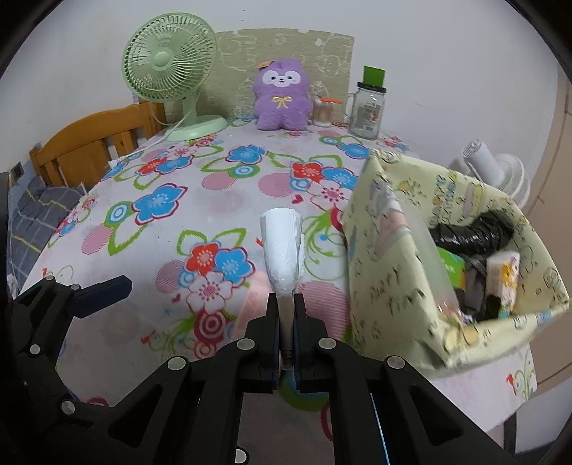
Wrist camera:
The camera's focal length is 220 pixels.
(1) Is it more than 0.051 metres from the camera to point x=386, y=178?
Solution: yes
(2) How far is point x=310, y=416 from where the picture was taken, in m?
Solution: approx. 0.114 metres
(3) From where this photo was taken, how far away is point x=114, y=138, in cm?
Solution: approx. 54.7 centimetres
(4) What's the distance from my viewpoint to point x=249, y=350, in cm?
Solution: approx. 7.5 centimetres
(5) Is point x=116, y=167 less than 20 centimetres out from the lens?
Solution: no
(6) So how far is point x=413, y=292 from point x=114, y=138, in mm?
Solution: approx. 906 millimetres
